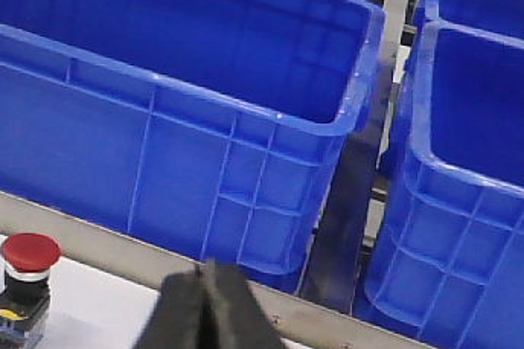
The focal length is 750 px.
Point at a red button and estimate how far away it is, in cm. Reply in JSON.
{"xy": [28, 252], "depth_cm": 48.6}
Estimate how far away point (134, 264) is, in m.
0.614
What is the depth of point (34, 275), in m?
0.483
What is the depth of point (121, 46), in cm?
88.2
